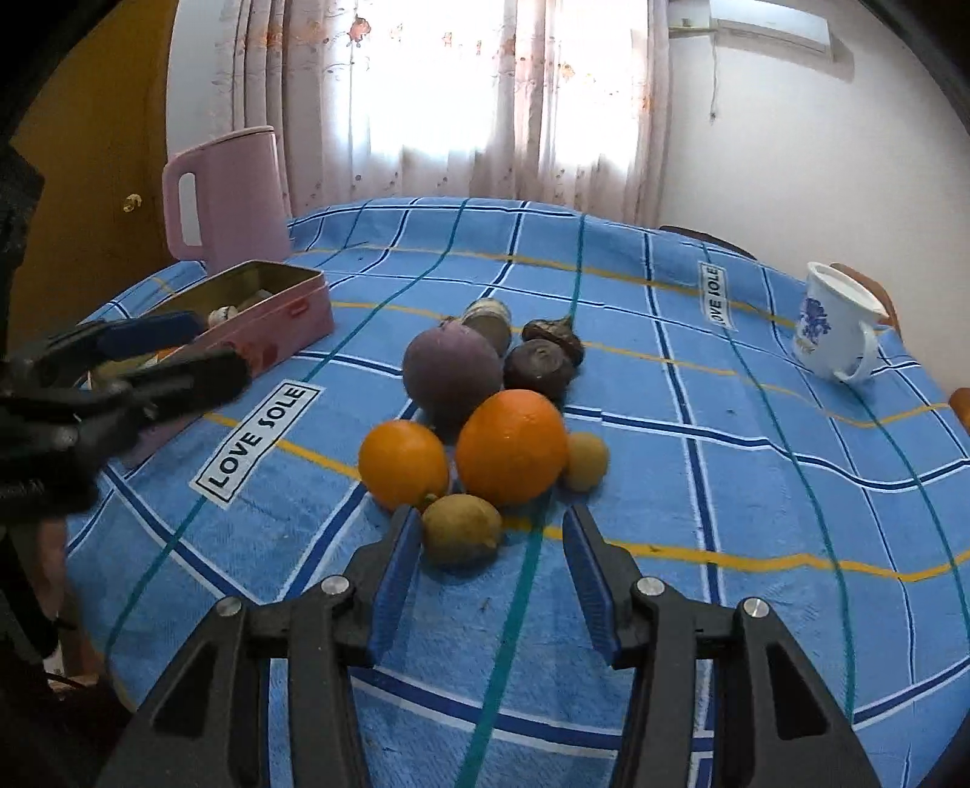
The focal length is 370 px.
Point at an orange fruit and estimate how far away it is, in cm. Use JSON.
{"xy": [513, 447], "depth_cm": 13.4}
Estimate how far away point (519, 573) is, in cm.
12.8
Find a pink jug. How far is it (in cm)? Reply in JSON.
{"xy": [234, 168], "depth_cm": 31.8}
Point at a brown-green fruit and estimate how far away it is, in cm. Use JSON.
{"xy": [462, 526], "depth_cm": 12.3}
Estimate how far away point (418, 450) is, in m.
0.136
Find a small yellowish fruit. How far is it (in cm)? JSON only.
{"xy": [587, 464], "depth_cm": 15.2}
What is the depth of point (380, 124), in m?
0.878
